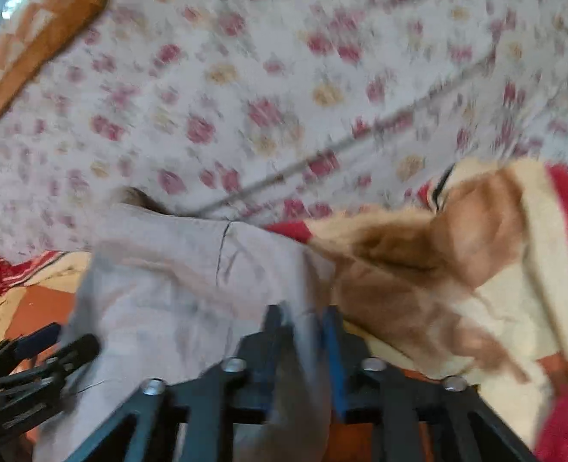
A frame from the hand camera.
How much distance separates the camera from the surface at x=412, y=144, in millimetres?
211

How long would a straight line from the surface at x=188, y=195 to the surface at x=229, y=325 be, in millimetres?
156

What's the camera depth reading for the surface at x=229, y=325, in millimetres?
144

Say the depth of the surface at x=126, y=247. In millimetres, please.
196

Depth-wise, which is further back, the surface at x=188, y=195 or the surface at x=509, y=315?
surface at x=188, y=195

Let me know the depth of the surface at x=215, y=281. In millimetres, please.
163

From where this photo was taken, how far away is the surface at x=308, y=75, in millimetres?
209

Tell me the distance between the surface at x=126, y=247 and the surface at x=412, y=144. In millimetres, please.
265

